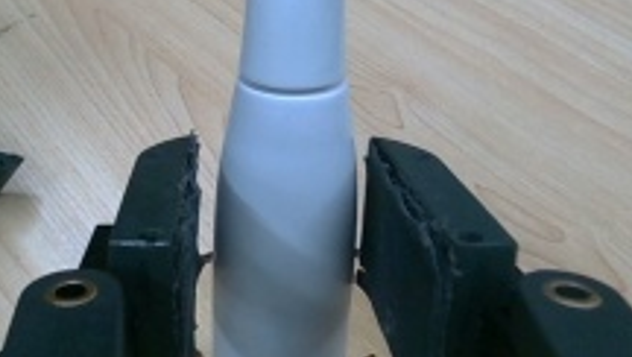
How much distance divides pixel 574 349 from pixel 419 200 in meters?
0.028

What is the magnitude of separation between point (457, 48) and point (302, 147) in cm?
23.1

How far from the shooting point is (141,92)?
0.268m

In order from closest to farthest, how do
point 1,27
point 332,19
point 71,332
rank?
point 71,332, point 332,19, point 1,27

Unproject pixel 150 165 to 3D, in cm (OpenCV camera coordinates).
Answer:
(-2.5, -0.2, 9.5)

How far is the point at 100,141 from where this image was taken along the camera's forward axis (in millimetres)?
251

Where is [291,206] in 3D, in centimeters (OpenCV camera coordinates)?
(-0.4, 0.4, 9.0)

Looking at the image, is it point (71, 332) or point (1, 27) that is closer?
point (71, 332)

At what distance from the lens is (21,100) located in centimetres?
26.0

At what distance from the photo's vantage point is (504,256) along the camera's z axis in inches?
3.07

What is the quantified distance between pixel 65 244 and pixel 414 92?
159 millimetres

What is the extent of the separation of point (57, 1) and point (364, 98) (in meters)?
0.157

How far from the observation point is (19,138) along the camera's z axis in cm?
24.9

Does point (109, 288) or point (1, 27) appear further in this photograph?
point (1, 27)

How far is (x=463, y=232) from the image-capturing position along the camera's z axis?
0.079 m

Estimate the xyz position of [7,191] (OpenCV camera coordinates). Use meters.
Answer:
(-0.120, 0.005, 0.234)

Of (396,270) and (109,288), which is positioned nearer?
(109,288)

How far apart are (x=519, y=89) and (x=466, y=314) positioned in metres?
0.230

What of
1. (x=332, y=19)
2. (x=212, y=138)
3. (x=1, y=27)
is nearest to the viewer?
(x=332, y=19)

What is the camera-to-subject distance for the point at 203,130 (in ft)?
0.855

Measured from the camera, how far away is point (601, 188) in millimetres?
264

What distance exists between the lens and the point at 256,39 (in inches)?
3.37
